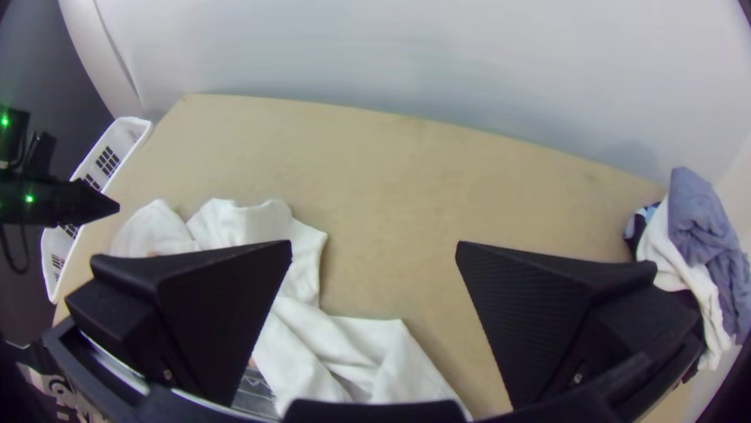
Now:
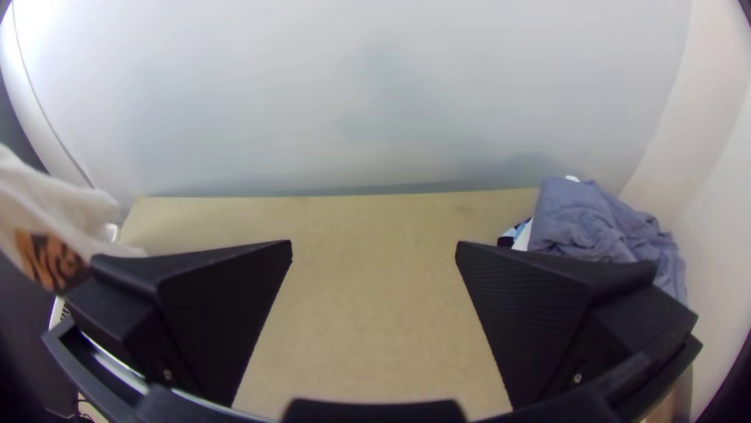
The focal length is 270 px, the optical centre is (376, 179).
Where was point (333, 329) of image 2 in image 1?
[455, 291]
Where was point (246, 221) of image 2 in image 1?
[337, 131]
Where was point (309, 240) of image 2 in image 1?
[427, 169]
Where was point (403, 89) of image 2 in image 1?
[569, 29]
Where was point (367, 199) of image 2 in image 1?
[497, 139]
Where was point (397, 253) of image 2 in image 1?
[534, 207]
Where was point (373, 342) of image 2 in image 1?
hidden
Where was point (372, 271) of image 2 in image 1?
[508, 222]
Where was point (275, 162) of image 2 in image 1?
[392, 69]
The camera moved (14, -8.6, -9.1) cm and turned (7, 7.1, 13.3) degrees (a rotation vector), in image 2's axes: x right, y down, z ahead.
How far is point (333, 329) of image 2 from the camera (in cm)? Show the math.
Match in image 1: (455, 291)
Lens distortion: too large to triangulate
Depth ≈ 33.7 cm
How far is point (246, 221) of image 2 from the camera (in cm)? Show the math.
Match in image 1: (337, 131)
Lens distortion: too large to triangulate
Depth ≈ 48.9 cm
